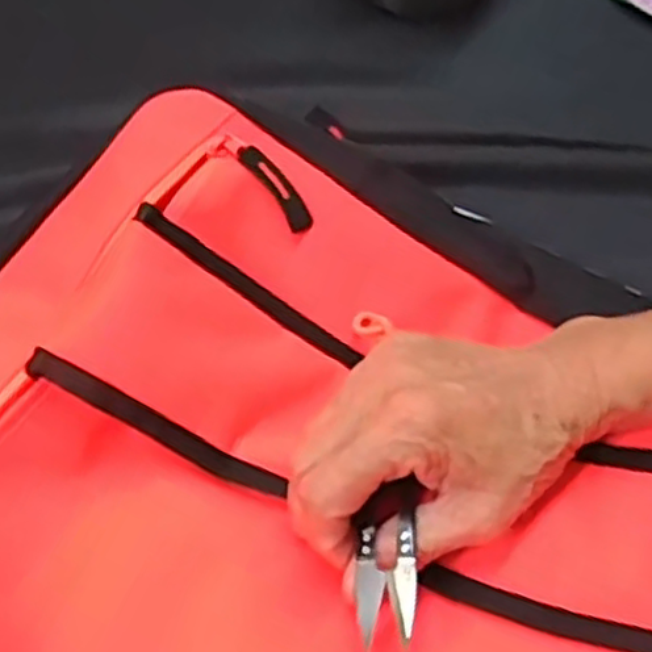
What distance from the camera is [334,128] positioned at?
46.1cm

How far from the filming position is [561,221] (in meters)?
0.459

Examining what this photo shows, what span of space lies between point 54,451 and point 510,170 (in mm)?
267

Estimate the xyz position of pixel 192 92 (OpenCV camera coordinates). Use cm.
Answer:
(-6.2, -10.8, 39.8)

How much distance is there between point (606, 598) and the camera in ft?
1.110

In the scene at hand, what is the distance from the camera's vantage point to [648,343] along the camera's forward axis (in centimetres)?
34.2

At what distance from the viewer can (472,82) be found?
0.501 meters

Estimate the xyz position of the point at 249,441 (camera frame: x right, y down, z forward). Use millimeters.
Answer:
(-32, 48, 366)

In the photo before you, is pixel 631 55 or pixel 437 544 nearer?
pixel 437 544

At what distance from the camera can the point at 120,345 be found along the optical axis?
35.5 centimetres

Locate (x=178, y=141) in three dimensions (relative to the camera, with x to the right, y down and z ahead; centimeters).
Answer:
(-6.7, -8.4, 39.0)

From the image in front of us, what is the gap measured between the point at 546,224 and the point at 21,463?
285 millimetres

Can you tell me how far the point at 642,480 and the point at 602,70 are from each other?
0.257 meters

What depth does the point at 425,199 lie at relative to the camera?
41.9 centimetres

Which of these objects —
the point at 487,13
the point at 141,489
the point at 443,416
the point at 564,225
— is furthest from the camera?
the point at 487,13

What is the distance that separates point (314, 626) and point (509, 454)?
10.2 cm

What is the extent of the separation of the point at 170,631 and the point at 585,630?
16.0cm

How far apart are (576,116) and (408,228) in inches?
5.66

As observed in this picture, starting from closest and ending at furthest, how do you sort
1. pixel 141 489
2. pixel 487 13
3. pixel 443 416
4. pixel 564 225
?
pixel 443 416, pixel 141 489, pixel 564 225, pixel 487 13

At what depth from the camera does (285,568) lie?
35.4 cm

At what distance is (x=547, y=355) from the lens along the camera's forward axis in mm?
351

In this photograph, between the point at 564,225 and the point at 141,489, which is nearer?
the point at 141,489

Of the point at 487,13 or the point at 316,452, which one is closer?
the point at 316,452
